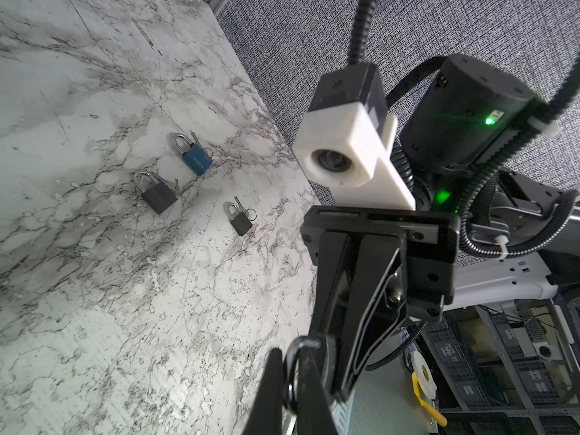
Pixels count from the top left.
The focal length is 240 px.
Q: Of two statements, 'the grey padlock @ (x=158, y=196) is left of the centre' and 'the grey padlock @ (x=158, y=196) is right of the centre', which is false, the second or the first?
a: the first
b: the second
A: b: the second
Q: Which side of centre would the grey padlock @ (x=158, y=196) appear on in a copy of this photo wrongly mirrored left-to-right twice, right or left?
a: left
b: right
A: a: left
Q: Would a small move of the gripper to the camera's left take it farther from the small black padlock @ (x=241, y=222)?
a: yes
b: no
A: b: no
